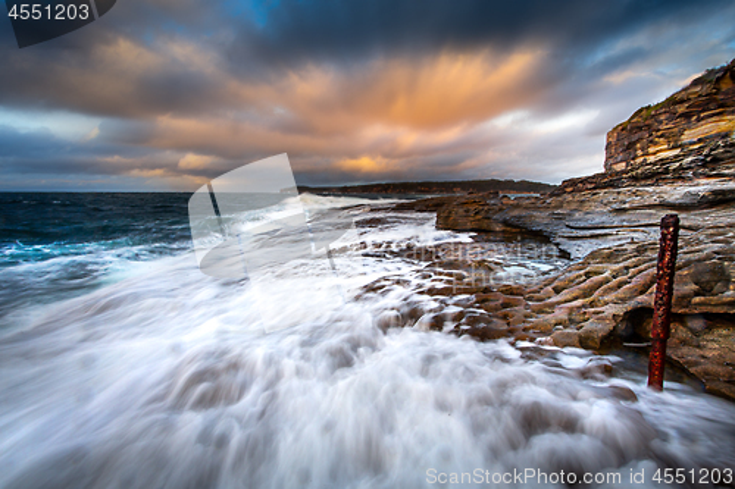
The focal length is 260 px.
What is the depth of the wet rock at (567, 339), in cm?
269.5
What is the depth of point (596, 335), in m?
2.609
